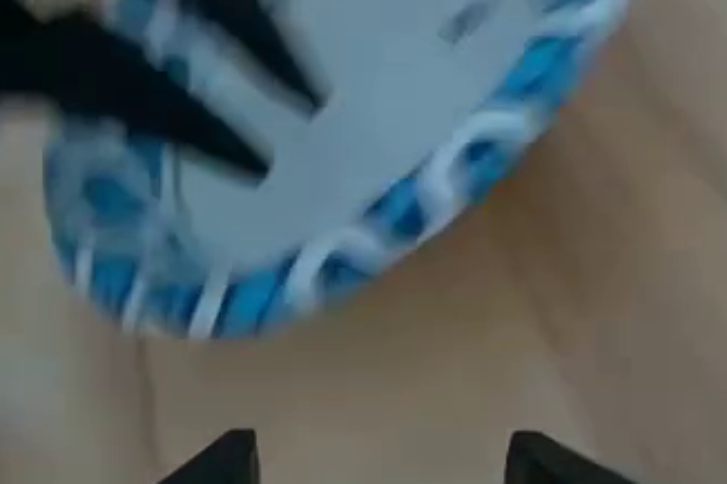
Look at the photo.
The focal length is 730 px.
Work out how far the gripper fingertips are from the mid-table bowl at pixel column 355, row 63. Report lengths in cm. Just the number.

17.0

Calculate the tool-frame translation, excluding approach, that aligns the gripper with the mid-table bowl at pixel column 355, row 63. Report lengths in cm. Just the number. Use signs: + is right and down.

[0.3, -5.5]

